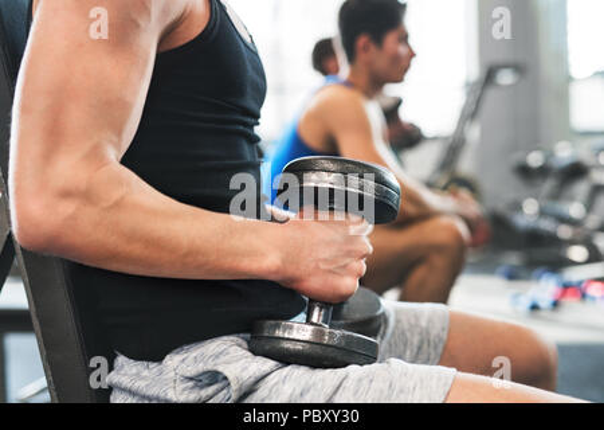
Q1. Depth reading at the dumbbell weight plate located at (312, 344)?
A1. 1098 mm.

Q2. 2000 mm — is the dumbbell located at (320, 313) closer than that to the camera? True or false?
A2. True.

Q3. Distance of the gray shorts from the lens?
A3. 1082 mm.

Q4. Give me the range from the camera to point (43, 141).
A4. 999 mm.

